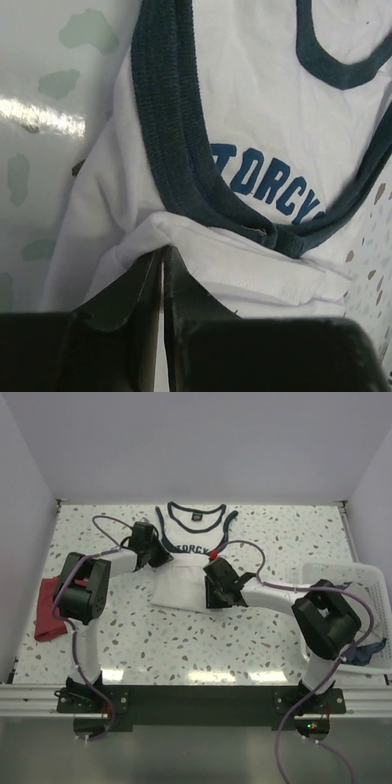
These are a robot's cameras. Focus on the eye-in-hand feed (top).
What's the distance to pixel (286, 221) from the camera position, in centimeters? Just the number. 21.4
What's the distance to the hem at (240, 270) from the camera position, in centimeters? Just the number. 17.7
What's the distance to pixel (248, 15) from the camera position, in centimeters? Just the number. 15.0
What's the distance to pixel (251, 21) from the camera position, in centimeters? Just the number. 15.2
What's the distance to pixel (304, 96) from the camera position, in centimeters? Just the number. 19.3
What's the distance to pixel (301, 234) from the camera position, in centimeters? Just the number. 22.5
